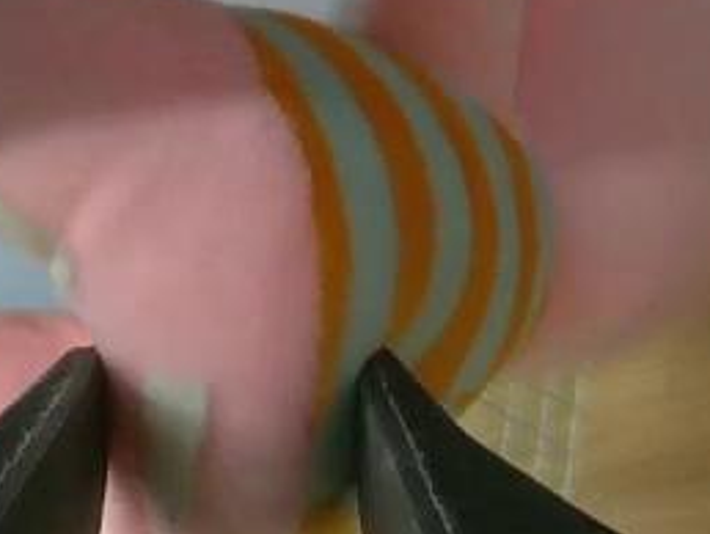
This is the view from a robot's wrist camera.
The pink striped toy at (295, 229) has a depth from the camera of 124 mm.
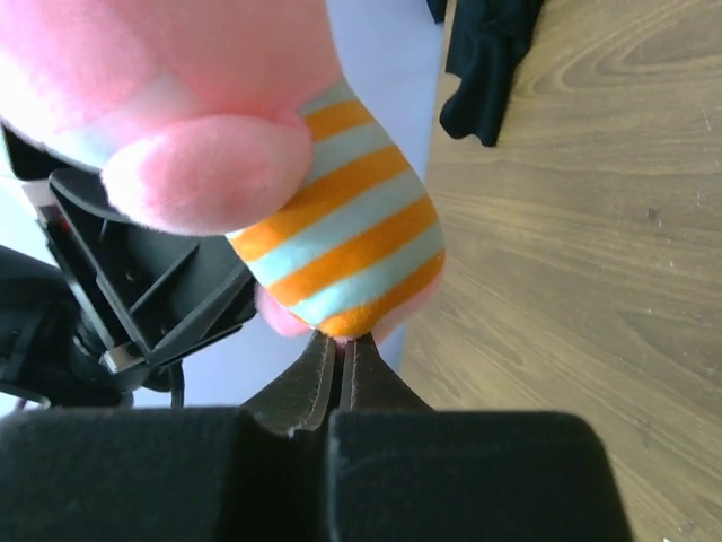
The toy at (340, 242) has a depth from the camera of 112 mm.
